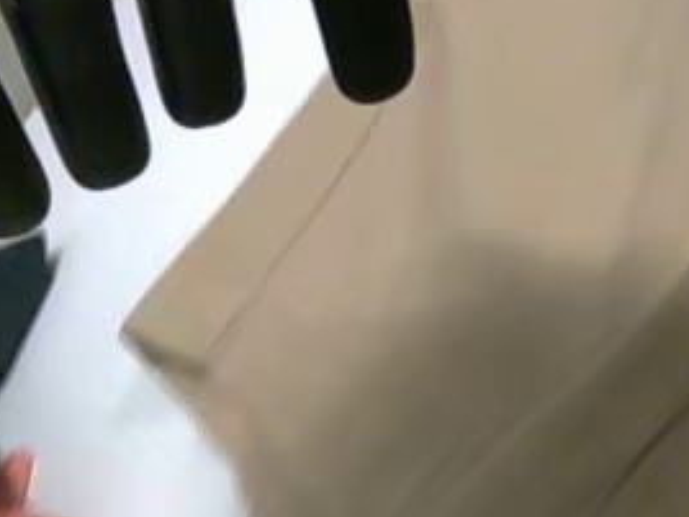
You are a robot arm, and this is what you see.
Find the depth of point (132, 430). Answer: Roughly 35.2 centimeters.
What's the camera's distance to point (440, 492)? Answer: Roughly 24.5 centimeters.
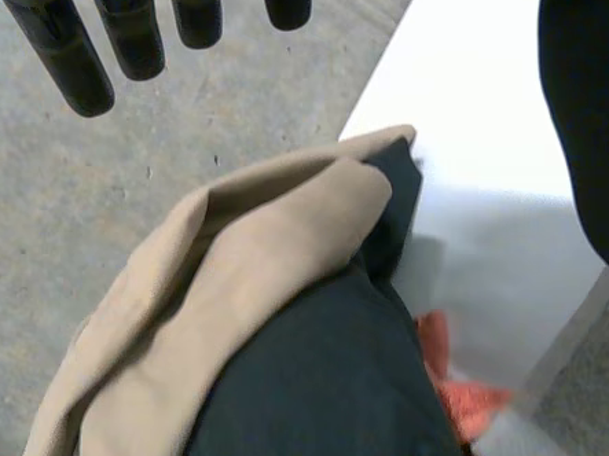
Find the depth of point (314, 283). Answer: Roughly 22.9 centimeters.
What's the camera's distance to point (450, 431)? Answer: Roughly 14.9 centimeters.
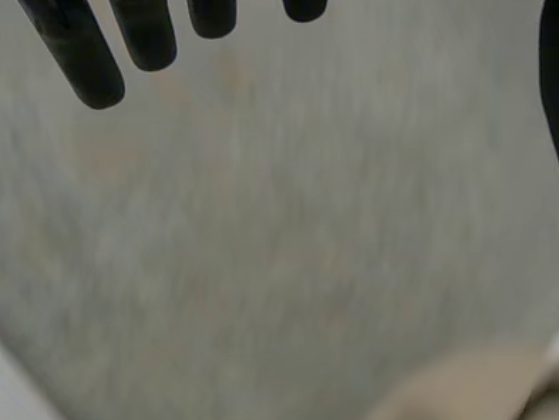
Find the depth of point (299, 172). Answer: Roughly 54.3 centimeters.
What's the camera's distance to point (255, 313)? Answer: Roughly 54.2 centimeters.
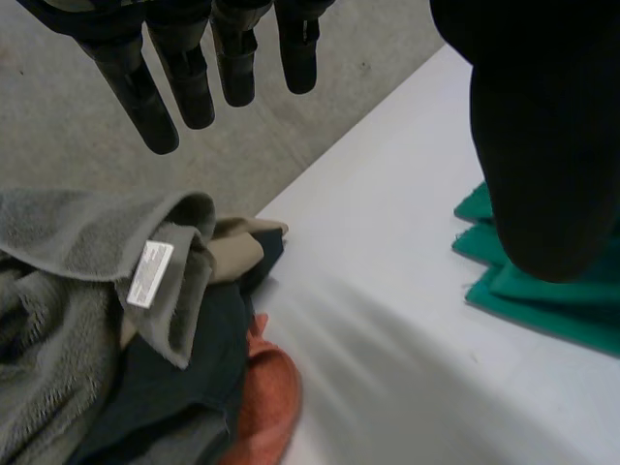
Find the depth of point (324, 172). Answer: Roughly 63.1 centimeters.
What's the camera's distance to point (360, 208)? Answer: Roughly 44.5 centimeters.
